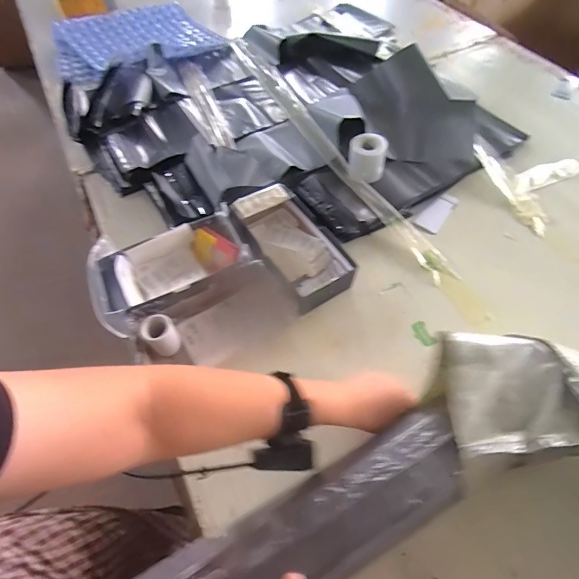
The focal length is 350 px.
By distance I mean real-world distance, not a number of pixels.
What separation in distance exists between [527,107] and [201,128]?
0.839m

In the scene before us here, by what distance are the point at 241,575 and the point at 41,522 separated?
0.934ft

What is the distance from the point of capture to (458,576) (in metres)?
0.394

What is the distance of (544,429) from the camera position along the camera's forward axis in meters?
0.385

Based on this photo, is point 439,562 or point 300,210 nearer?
point 439,562

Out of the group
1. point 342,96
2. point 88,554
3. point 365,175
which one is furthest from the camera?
point 342,96

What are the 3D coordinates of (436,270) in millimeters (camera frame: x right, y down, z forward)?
(249, -33, 600)

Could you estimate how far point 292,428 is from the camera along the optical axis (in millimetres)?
366

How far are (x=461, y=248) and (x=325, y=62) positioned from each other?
60.2 centimetres

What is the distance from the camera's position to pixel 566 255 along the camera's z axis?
0.626 meters

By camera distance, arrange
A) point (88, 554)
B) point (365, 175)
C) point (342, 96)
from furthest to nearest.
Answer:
1. point (342, 96)
2. point (365, 175)
3. point (88, 554)

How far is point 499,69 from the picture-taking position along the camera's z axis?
95.5cm

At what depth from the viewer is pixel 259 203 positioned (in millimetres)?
605

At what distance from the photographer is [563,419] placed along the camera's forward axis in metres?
0.389

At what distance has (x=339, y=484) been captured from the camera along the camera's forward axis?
366 mm

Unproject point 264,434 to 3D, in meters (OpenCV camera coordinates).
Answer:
(-0.025, 0.146, 0.355)

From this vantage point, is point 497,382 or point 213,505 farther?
point 213,505

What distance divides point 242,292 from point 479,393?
0.349 metres

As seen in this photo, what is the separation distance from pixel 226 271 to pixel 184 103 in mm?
524

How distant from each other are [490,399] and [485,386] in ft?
0.048

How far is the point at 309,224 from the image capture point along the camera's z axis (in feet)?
1.969

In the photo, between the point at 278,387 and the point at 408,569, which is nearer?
the point at 278,387

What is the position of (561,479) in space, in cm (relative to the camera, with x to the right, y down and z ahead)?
(32.4, 22.6, 42.1)
